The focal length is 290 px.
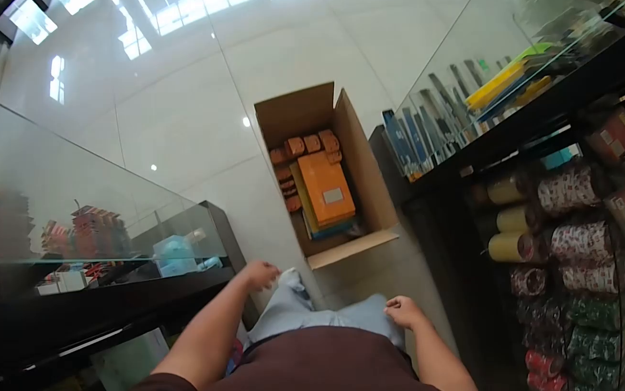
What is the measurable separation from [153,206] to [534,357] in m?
1.81

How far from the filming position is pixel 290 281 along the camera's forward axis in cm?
125.7

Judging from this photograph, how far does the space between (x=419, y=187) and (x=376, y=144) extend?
284mm

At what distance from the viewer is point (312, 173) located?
1.35m

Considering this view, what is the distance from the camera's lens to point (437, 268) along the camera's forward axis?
127.3cm

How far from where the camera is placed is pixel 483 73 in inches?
36.88

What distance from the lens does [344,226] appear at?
1368mm

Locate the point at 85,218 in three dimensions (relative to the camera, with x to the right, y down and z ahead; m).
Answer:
(-0.506, 0.035, 0.511)

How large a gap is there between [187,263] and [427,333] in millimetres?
646

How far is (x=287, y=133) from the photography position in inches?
48.48

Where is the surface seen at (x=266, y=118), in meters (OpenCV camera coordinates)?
(-0.179, -0.300, 1.103)

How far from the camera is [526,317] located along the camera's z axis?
0.74 m

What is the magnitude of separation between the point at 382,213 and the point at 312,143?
468 mm

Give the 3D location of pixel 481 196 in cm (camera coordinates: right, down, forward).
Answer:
(58.4, -1.0, 90.2)

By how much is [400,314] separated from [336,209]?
725 mm

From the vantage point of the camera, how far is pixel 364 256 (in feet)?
4.44

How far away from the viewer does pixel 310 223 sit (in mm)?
1399
